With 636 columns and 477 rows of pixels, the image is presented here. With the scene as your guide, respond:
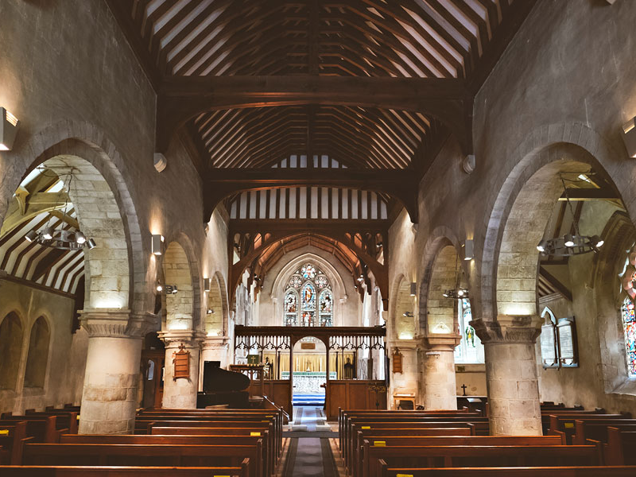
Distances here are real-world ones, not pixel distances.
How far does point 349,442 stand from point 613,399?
5713 millimetres

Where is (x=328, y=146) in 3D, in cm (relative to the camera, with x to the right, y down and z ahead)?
(27, -235, 1426)

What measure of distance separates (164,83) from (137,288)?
3.03 metres

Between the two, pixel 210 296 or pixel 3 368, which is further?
pixel 210 296

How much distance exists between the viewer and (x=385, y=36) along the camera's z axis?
8.59 m

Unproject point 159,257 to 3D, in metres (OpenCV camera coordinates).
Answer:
(-2.33, 0.29, 8.18)

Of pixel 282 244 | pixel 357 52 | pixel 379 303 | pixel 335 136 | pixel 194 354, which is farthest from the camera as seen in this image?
pixel 282 244

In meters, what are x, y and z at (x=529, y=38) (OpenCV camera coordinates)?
(2.33, -2.21, 6.17)

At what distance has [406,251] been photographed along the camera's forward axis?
508 inches

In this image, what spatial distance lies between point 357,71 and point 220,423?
673 cm

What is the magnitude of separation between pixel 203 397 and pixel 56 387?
10.8ft

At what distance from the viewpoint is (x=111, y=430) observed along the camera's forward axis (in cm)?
672

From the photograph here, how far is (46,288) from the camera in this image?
11.8 m

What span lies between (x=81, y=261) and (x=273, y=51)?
690 cm

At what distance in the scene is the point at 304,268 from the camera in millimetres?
26746

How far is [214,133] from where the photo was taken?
10.9 m

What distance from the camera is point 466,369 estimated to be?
1602 cm

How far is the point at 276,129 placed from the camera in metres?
12.8

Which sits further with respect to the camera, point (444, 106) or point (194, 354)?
point (194, 354)

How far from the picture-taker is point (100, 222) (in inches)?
273

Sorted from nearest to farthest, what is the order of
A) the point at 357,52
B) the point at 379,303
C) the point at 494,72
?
the point at 494,72 → the point at 357,52 → the point at 379,303

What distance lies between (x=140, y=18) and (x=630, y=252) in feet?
30.5

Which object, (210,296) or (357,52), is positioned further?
(210,296)
